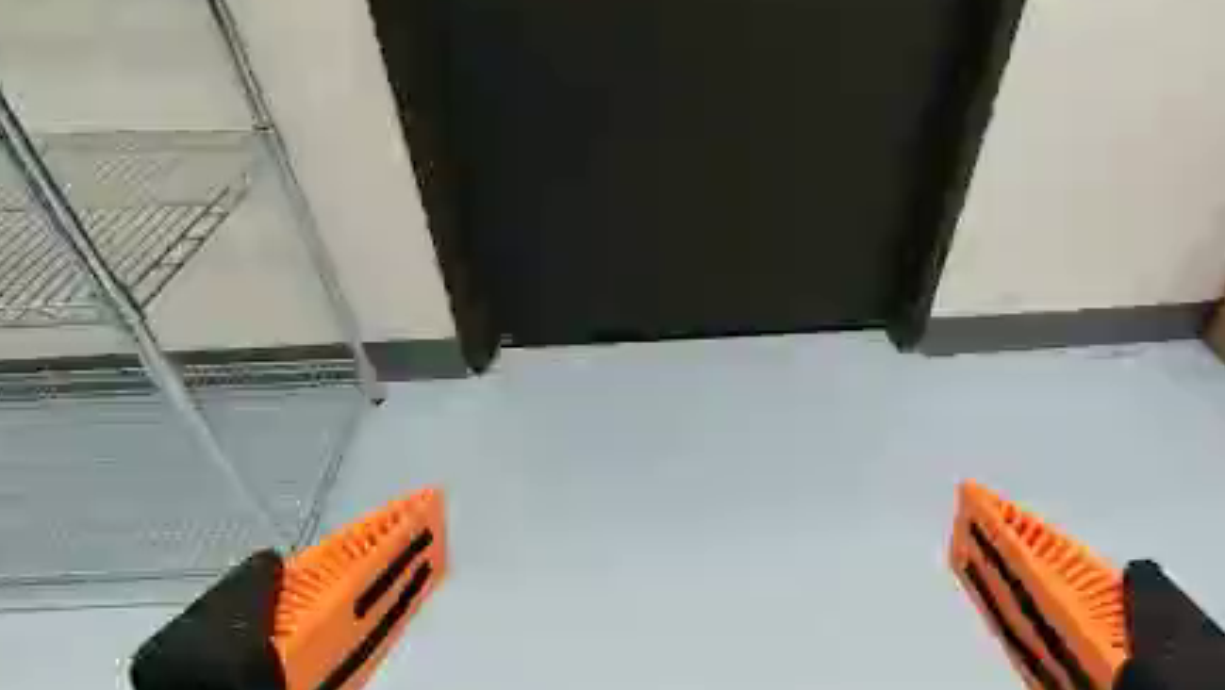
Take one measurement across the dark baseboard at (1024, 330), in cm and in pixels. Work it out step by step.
Real span: about 64.1 cm
Edge pixels: (922, 337), (1208, 319)
Span in the image = sqrt((1208 - 922)^2 + (337 - 319)^2) = 287 px
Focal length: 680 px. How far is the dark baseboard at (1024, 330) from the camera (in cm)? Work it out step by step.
Distance = focal length * real span / span in the image = 680 * 64.1 / 287 = 151.9 cm
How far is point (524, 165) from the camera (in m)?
1.23
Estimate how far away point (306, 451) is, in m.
1.22
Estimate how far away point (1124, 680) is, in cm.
11.4
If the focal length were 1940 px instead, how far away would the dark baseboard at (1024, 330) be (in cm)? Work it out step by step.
Distance = focal length * real span / span in the image = 1940 * 64.1 / 287 = 433.3 cm
